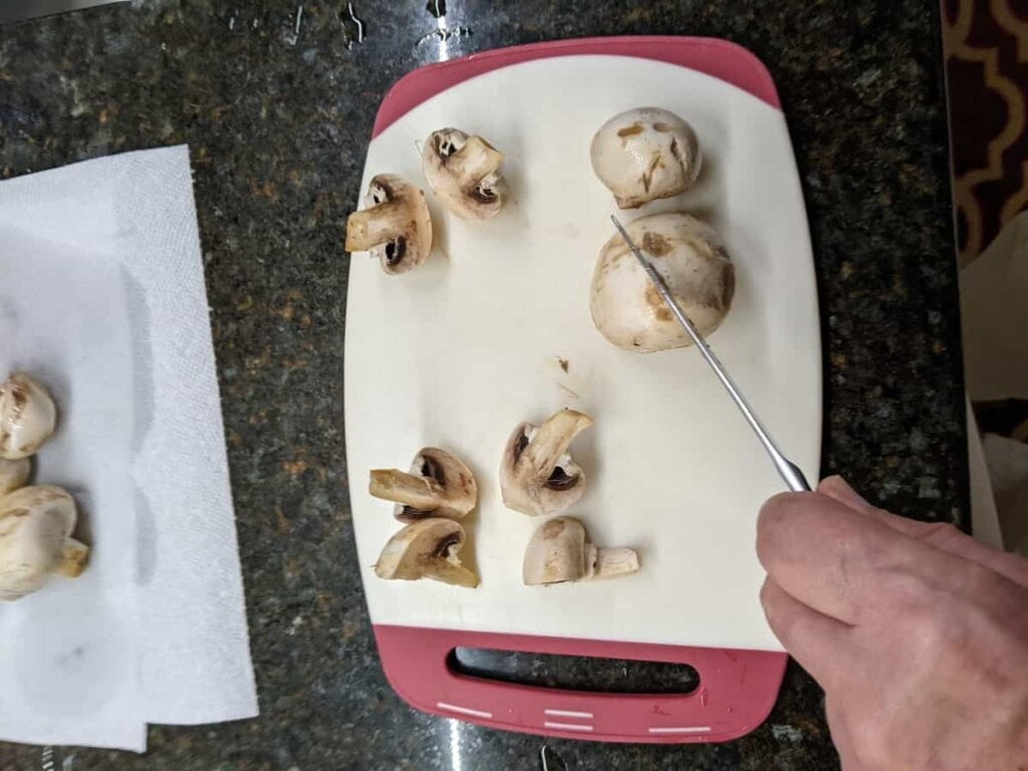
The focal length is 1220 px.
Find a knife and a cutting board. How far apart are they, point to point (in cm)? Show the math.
Knife: pixel (722, 372), depth ≈ 49.0 cm
Cutting board: pixel (638, 408), depth ≈ 53.3 cm
Difference in the image plane ≈ 3.3 cm
Depth difference = 53.3 - 49.0 = 4.3 cm
Distance = √(difference in the image plane² + depth difference²) = √(3.3² + 4.3²) = 5.4 cm
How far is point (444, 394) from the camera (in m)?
0.555
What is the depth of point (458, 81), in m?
0.550
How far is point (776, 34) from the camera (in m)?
0.533
